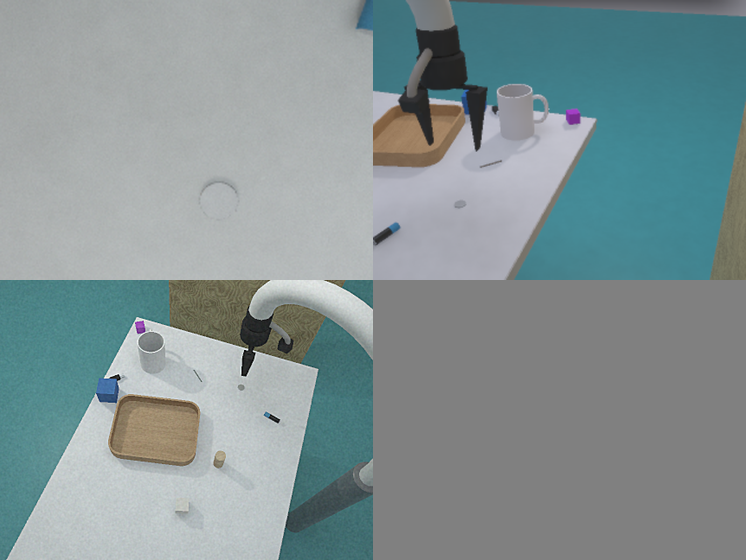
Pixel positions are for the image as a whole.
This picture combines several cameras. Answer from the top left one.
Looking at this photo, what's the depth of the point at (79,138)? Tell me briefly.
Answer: 24.0 cm, roughly.
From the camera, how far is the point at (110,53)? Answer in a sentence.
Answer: It's roughly 23.1 cm from the lens.
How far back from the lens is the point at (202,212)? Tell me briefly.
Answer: 24.0 cm, roughly.
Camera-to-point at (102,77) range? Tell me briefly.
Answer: Estimated at 23.3 cm.
